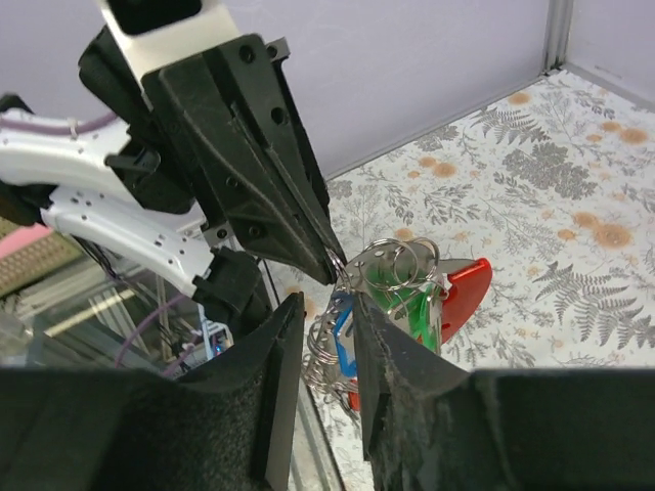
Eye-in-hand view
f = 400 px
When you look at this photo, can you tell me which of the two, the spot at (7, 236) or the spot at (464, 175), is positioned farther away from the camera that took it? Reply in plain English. That would be the spot at (7, 236).
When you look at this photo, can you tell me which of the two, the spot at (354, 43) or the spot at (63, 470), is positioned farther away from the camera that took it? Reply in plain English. That would be the spot at (354, 43).
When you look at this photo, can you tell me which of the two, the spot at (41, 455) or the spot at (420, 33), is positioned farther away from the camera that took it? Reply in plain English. That would be the spot at (420, 33).
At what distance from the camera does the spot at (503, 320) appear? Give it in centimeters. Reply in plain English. 51.8 cm from the camera.
